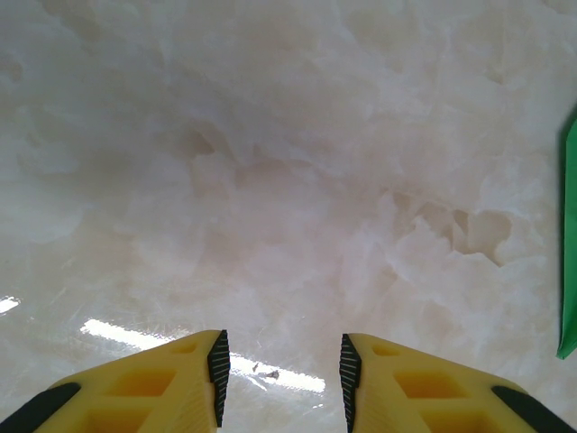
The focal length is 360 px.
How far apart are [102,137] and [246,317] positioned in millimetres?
94

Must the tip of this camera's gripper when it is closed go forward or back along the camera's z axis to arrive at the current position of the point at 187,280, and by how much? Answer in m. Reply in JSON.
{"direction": "forward", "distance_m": 0.055}

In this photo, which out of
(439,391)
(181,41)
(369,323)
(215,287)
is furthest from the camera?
(369,323)

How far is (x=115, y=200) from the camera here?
0.445 ft

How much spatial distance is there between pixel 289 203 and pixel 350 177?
0.030m

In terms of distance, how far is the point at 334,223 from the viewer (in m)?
0.162

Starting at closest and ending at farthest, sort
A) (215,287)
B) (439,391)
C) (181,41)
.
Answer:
(439,391), (181,41), (215,287)

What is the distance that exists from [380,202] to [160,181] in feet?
0.320

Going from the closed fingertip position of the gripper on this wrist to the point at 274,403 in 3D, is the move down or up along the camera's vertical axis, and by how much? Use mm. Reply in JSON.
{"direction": "down", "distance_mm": 54}

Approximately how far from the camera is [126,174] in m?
0.135

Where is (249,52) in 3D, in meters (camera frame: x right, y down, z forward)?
(-0.013, -0.066, 0.139)

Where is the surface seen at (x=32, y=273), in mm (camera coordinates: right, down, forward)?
(-94, 20, 132)

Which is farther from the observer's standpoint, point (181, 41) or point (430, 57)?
point (430, 57)

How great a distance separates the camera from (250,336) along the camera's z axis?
16.0 centimetres

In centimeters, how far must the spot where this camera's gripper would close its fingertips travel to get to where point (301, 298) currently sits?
7.0

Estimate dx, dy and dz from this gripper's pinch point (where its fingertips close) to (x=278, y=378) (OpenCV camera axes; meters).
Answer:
(-0.003, 0.041, 0.074)

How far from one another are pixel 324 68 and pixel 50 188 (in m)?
0.117

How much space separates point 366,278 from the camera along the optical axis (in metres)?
0.171

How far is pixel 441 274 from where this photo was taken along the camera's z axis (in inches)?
7.19

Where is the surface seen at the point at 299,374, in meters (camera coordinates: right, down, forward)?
(0.008, 0.075, 0.171)

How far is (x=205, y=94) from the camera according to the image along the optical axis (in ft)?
0.450

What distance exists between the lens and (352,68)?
0.151 m

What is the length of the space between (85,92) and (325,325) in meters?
0.139

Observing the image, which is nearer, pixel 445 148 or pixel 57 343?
pixel 57 343

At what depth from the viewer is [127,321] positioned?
14.5 centimetres

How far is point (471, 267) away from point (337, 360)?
0.086 meters

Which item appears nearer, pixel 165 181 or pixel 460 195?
pixel 165 181
